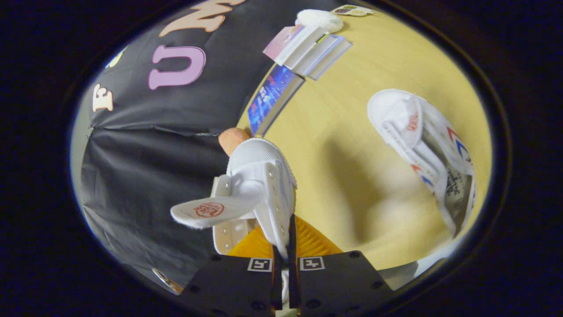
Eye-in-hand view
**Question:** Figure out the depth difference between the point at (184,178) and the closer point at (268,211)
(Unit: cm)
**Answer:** 55 cm

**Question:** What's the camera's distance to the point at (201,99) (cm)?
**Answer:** 60 cm

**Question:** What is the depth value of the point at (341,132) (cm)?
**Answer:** 24 cm

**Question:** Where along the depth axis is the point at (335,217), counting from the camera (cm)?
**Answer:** 24 cm

